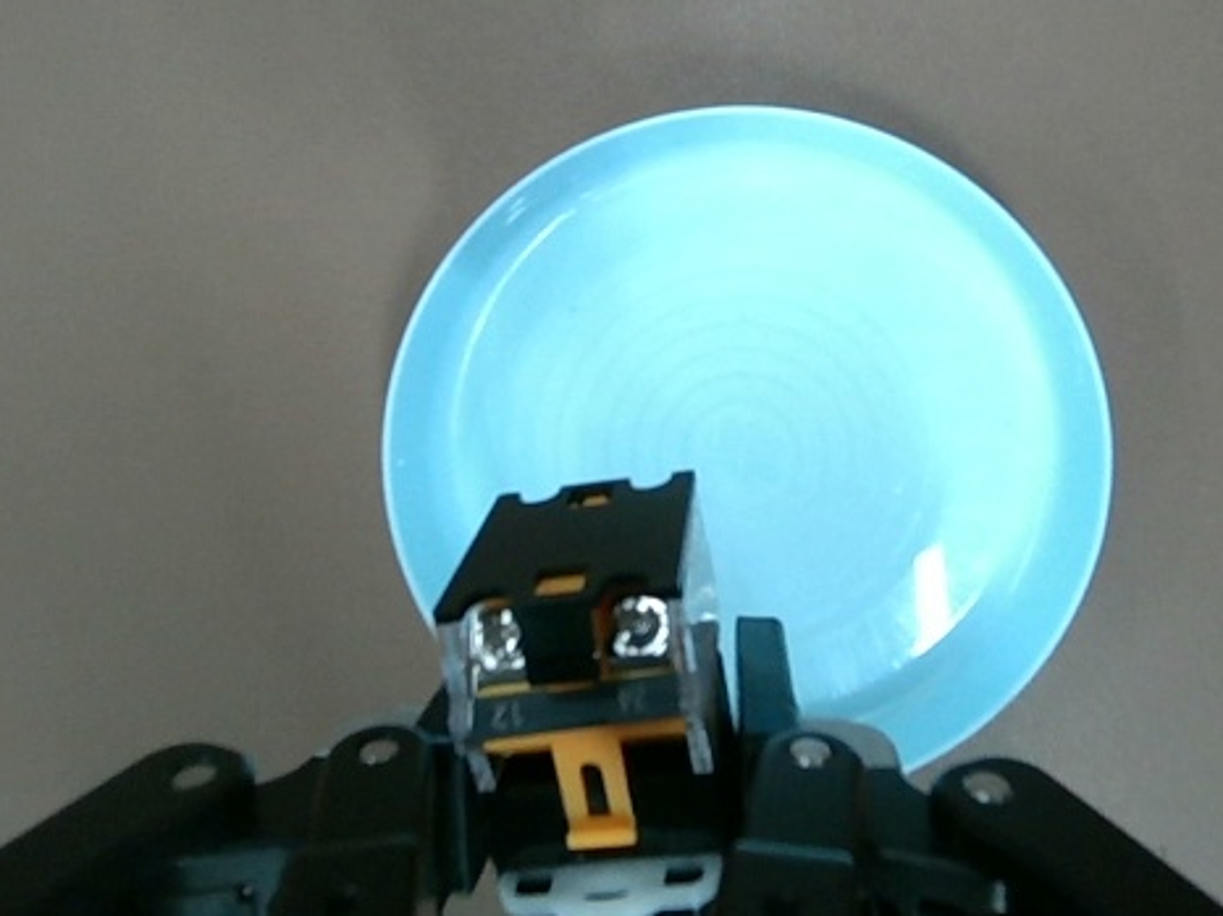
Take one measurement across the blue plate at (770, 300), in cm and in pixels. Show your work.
Physical span: about 18.1 cm
Opposite edges: (423, 296), (1102, 515)
Span in pixels = sqrt((1102 - 423)^2 + (515 - 296)^2) = 713 px
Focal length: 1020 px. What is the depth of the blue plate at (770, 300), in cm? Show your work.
Depth = focal length * physical span / span in pixels = 1020 * 18.1 / 713 = 25.9 cm
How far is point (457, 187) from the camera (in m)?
0.269
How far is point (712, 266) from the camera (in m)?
0.267
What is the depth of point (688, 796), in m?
0.119
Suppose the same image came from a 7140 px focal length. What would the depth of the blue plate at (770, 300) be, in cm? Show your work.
Depth = focal length * physical span / span in pixels = 7140 * 18.1 / 713 = 181.3 cm
